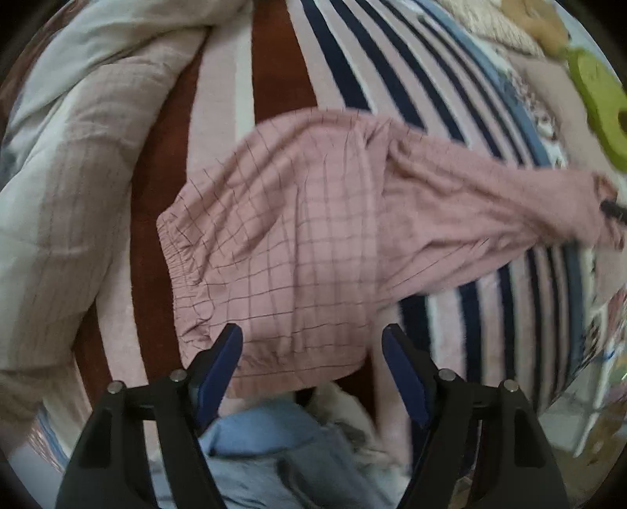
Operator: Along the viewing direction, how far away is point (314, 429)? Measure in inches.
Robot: About 5.9 inches
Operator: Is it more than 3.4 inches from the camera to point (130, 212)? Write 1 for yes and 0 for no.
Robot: 1
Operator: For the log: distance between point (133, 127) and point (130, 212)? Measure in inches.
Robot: About 3.7 inches
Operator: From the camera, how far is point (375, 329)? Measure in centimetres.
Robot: About 20.7 centimetres
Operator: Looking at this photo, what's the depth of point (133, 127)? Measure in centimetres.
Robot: About 17.3 centimetres
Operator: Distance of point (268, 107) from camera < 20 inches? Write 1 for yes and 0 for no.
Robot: 1
